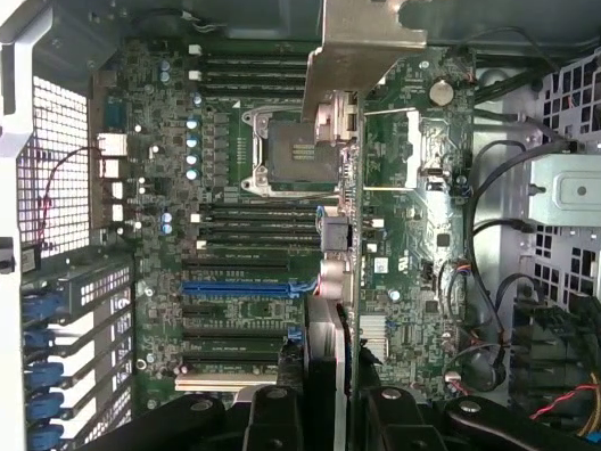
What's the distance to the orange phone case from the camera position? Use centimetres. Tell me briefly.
This image doesn't seem to have an orange phone case in it.
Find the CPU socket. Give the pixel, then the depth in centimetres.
289,154, 37.2 centimeters
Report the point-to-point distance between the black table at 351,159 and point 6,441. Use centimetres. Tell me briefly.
I don't see a black table.
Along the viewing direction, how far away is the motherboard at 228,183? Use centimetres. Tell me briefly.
The distance between the lens and the motherboard at 228,183 is 37.5 centimeters.
